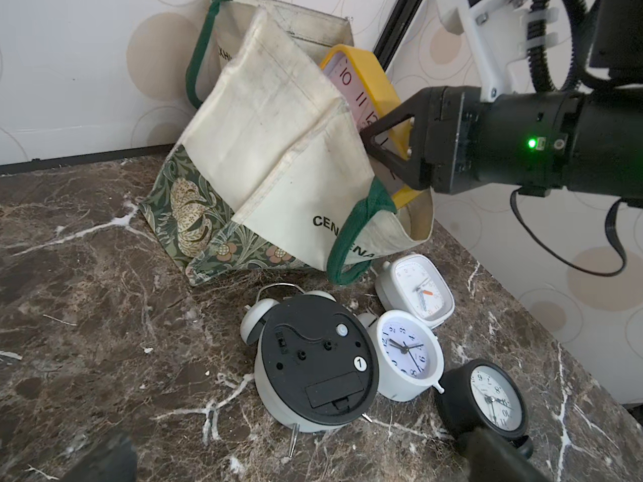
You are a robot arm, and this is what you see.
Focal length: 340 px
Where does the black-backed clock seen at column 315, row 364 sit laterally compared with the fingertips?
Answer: Close to 1.2 cm right.
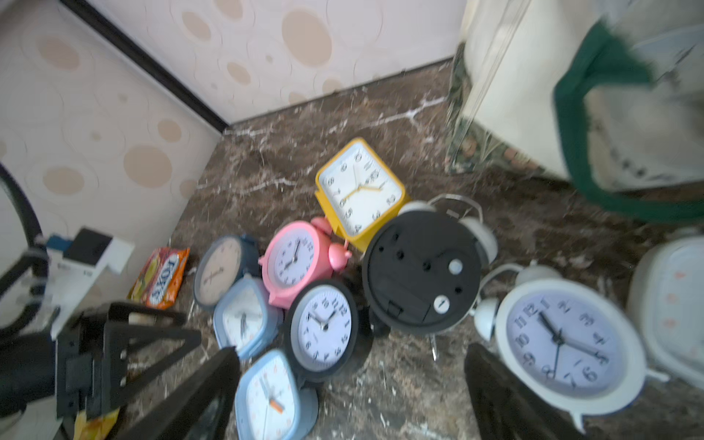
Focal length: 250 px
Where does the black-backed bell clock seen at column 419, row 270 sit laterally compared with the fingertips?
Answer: Close to 6.7 cm right.
